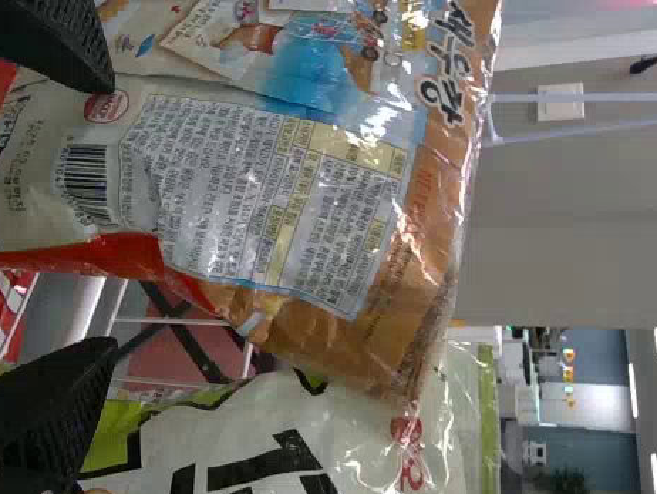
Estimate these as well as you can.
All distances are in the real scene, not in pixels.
straight-line distance pixel <39, 276> to pixel <363, 262> = 17.9 centimeters.
pixel <292, 22> → pixel <167, 148> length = 6.3 centimeters.
farther item, pixel <39, 276> vs pixel <9, 202> = Pixel <39, 276>.
distance camera to pixel <167, 148> = 17.5 centimeters.
pixel <43, 194> ↔ pixel <9, 202> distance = 1.4 centimeters.
range to pixel <363, 262> = 17.5 centimeters.
